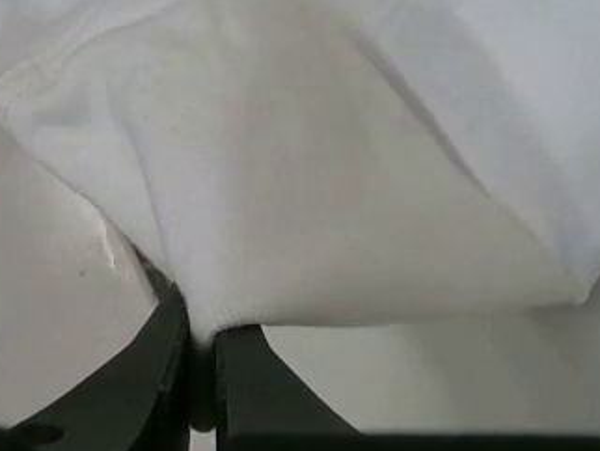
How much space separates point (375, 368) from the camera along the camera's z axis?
1.017ft

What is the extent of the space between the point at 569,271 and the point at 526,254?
31 millimetres

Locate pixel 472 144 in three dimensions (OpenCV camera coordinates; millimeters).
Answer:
(60, -29, 262)

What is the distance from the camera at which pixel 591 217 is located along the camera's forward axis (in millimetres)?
238

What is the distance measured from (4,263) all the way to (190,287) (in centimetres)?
41.8

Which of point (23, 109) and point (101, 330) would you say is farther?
point (101, 330)

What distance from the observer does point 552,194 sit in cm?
24.5

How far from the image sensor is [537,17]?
0.25 m

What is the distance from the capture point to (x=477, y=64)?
263mm

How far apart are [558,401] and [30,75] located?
7.99 inches

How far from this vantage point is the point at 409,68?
27.7 centimetres

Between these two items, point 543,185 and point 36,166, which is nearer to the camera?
point 543,185

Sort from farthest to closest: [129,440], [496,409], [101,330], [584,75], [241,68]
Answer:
[101,330] > [496,409] > [584,75] > [241,68] > [129,440]

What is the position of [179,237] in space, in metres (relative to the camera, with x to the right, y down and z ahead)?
(-0.022, 0.002, 0.135)

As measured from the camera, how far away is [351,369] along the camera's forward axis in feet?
1.04

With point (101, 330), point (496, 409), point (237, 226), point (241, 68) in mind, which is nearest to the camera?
point (237, 226)

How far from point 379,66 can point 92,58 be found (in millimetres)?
146

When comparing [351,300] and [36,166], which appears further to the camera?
[36,166]

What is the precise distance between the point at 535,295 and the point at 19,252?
1.215ft

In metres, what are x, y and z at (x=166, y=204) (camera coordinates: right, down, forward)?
(-0.026, -0.004, 0.140)

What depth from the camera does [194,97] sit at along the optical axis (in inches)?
5.94

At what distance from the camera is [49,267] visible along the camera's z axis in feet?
1.51

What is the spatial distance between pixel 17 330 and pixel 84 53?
15.03 inches
